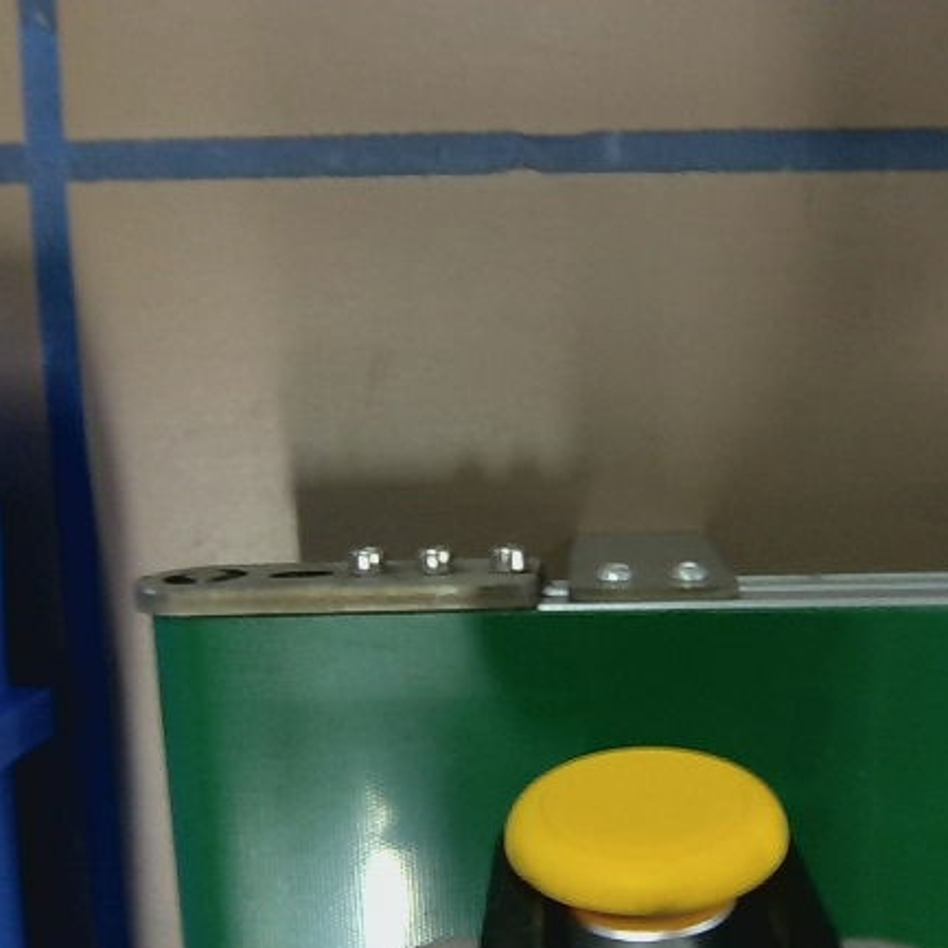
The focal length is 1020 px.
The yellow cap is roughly 4 cm across.
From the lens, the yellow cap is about 13 cm away.
